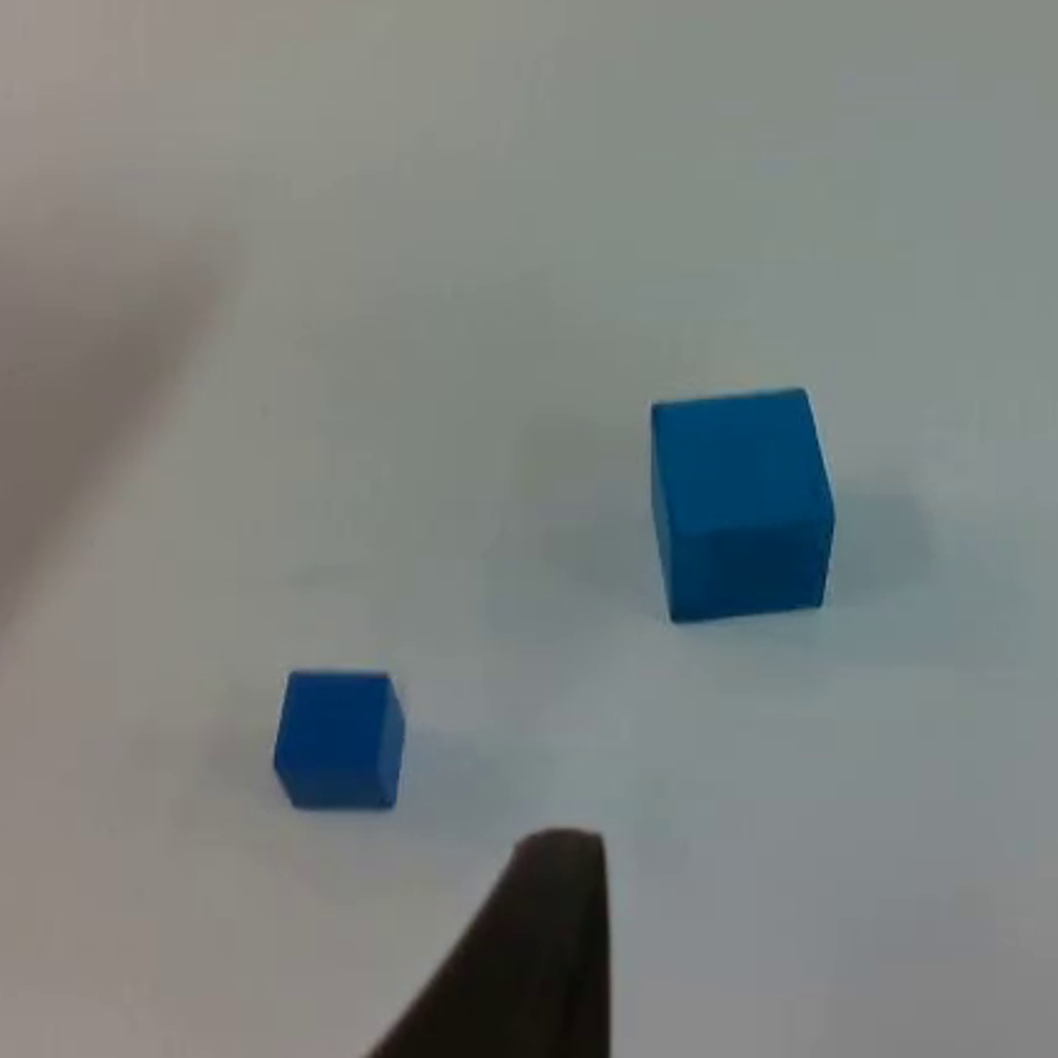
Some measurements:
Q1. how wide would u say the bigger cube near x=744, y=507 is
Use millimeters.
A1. About 54 mm across.

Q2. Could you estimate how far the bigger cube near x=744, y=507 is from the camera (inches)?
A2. That's 17.3 in.

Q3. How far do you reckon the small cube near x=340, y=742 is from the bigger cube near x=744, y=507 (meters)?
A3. approx 0.131 m

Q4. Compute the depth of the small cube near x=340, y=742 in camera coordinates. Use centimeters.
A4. Maybe 41.9 cm.

